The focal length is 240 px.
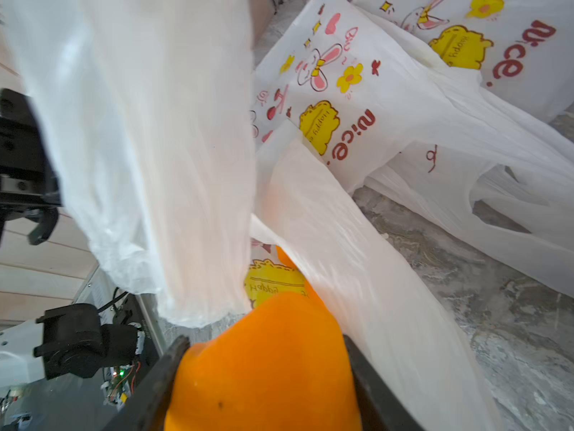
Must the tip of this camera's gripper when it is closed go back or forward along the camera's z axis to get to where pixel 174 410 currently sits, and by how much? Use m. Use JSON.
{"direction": "back", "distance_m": 0.024}

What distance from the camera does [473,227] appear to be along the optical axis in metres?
0.251

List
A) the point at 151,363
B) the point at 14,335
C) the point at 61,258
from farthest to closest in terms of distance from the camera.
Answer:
the point at 61,258 → the point at 151,363 → the point at 14,335

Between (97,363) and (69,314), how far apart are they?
0.266 feet

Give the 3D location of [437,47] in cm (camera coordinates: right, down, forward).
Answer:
(18.0, -18.8, 30.6)

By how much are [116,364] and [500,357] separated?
49.1 cm

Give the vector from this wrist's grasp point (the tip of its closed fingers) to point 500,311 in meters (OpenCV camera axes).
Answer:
(0.192, 0.028, 0.131)

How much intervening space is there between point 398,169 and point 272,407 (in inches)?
11.10

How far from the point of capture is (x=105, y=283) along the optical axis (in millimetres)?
552

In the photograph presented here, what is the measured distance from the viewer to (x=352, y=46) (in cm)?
33.8

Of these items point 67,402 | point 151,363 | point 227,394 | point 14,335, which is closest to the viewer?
point 227,394

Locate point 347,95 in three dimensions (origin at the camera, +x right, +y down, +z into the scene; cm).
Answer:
(8.0, -15.3, 33.5)

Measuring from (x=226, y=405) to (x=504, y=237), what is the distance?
0.884 feet

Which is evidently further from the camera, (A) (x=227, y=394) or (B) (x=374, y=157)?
(B) (x=374, y=157)

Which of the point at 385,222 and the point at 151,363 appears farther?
the point at 151,363

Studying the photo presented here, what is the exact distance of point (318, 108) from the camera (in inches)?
14.26

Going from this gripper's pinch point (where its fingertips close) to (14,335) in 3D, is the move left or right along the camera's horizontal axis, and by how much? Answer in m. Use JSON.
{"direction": "left", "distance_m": 0.341}

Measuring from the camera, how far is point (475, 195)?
0.251 m

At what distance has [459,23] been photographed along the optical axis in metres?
0.304

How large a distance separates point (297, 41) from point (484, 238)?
0.385 metres

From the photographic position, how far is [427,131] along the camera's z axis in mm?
280

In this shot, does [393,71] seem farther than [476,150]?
Yes

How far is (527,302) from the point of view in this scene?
8.73 inches

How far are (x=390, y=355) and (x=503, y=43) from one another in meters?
0.317

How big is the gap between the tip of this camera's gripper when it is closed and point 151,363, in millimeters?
418

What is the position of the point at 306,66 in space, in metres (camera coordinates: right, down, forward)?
(0.029, -0.225, 0.390)

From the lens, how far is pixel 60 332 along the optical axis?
0.989 feet
